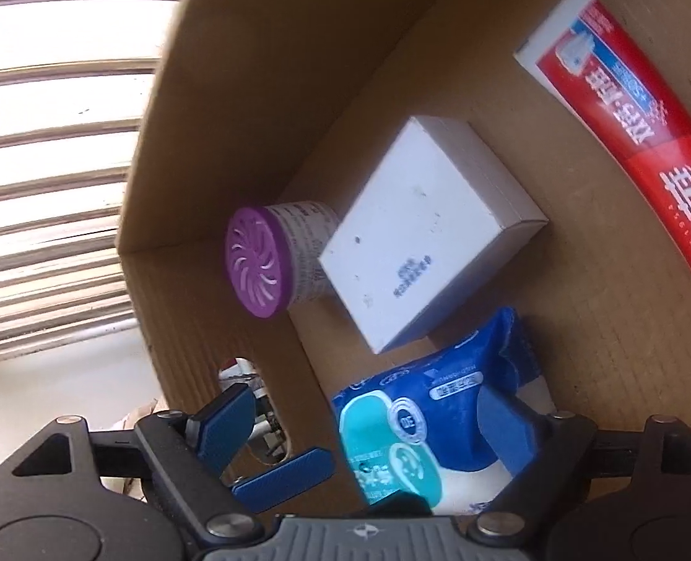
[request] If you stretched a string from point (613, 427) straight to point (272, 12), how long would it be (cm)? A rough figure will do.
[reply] 22 cm
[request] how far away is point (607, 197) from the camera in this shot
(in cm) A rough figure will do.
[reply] 15 cm
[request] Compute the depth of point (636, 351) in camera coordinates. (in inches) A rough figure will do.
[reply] 6 in
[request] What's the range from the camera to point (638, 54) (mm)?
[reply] 109 mm
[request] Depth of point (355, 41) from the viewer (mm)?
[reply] 195 mm
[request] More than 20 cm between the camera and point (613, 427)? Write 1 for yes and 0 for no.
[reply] 0
